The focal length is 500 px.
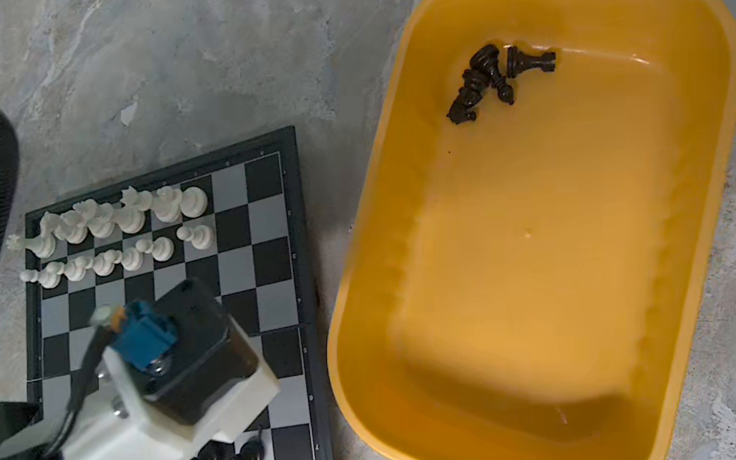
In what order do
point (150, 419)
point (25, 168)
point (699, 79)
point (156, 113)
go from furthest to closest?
1. point (25, 168)
2. point (156, 113)
3. point (699, 79)
4. point (150, 419)

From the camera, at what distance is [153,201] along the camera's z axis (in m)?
0.35

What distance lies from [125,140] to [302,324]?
22.9cm

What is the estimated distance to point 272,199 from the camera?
13.61 inches

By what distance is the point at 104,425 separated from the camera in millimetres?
164

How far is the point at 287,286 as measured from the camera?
332mm

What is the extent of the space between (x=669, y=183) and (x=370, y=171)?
6.44 inches

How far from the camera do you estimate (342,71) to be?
36.3 cm

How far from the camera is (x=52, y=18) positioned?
0.49 m

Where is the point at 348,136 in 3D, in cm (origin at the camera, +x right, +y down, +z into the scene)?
(-1.1, -6.1, 35.4)

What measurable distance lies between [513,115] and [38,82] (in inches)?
16.95

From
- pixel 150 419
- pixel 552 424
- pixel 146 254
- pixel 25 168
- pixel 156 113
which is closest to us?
pixel 150 419

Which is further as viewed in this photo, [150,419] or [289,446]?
[289,446]

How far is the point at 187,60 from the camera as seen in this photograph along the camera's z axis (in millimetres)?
419

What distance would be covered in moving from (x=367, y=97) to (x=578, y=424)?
234mm

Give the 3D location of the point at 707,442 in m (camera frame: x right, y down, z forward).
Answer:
(0.176, 0.103, 0.249)

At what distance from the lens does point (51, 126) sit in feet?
1.54

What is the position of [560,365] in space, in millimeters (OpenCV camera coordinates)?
(110, 72, 279)

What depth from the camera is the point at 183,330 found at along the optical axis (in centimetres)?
17.4

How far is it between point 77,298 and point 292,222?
18.9 centimetres

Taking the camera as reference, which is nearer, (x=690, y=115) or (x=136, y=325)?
(x=136, y=325)

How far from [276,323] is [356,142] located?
0.412 ft

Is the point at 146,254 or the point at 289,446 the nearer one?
the point at 289,446
